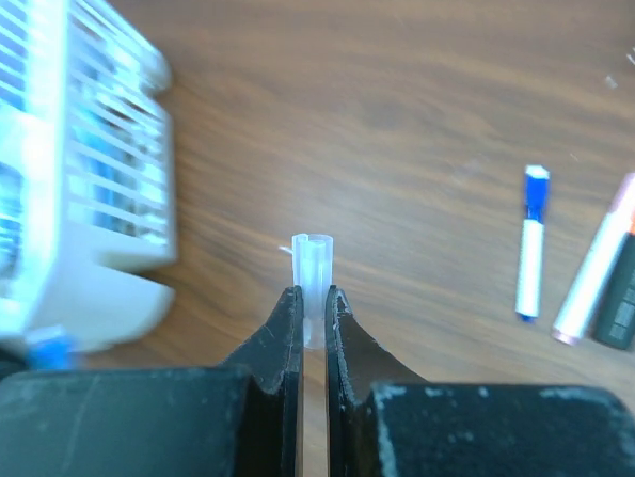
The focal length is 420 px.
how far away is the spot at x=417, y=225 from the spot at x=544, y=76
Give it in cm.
15.2 cm
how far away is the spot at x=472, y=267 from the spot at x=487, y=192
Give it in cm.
6.0 cm
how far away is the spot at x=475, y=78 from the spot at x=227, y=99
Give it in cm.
25.4 cm
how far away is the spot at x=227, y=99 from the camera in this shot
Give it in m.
0.458 m
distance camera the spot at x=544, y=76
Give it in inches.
12.9 in
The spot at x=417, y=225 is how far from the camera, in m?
0.343 m
